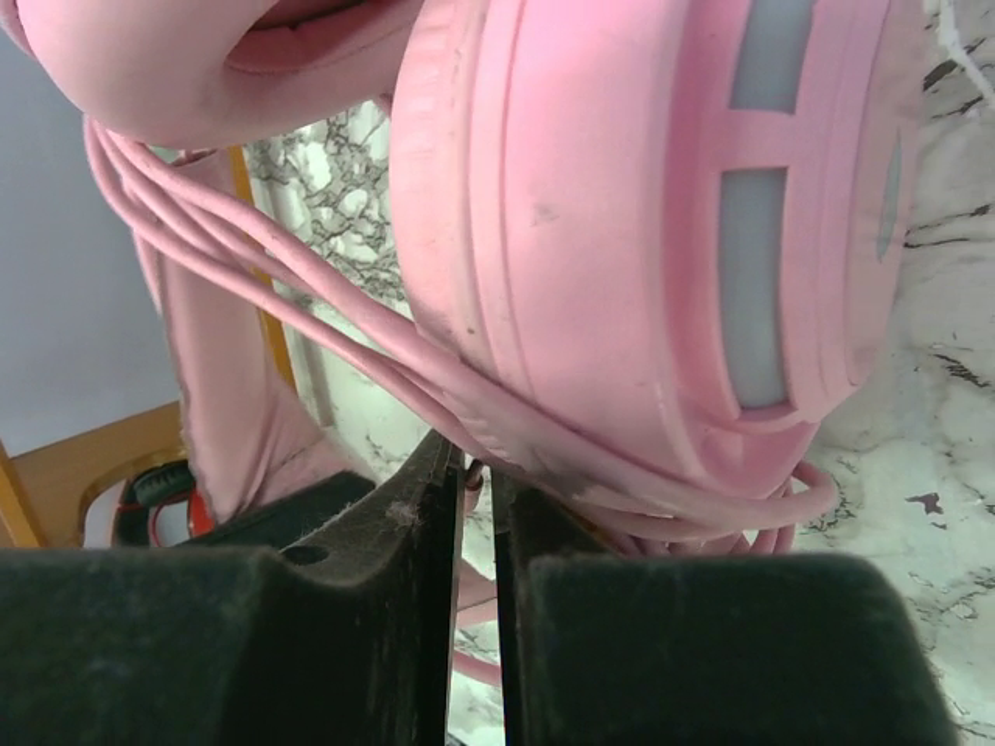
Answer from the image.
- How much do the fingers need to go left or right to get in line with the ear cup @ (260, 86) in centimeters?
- Should be 4 centimeters to the left.
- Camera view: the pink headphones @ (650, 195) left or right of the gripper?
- right
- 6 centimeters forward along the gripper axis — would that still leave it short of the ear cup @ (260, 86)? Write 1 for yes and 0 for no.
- 0
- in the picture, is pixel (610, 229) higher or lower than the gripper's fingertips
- Pixel (610, 229) is higher in the picture.
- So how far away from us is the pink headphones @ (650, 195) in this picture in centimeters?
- Estimated at 8 centimeters.
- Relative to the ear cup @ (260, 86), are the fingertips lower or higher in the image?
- In the image, the fingertips appear lower than the ear cup @ (260, 86).
